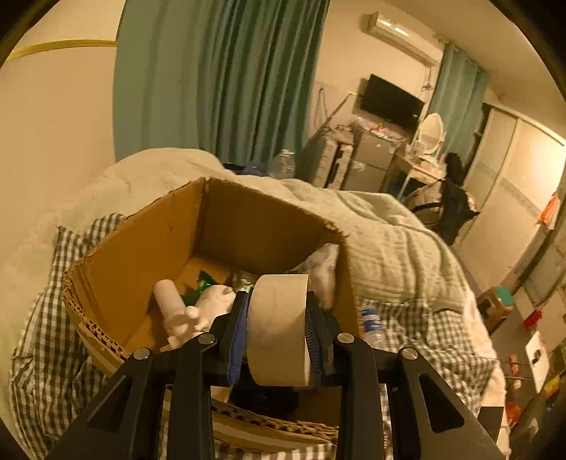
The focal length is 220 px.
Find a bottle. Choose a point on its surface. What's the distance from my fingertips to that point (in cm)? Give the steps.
Where the fingertips would meet: pixel (274, 299), depth ≈ 13.1 cm
Bottle: pixel (282, 165), depth ≈ 182.6 cm
Forward = object depth − fingertip depth = 182.6 − 13.1 = 169.5 cm
Right of the fingertips ≈ 6.7 cm
Down from the fingertips ≈ -70.8 cm
Straight-line distance = √(forward² + right² + down²) = √(169.5² + 6.7² + (-70.8)²) = 183.8 cm
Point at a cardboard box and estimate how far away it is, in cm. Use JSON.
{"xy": [217, 227], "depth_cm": 36.0}
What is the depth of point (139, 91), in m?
0.711
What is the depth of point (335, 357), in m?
0.073
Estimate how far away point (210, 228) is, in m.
0.362
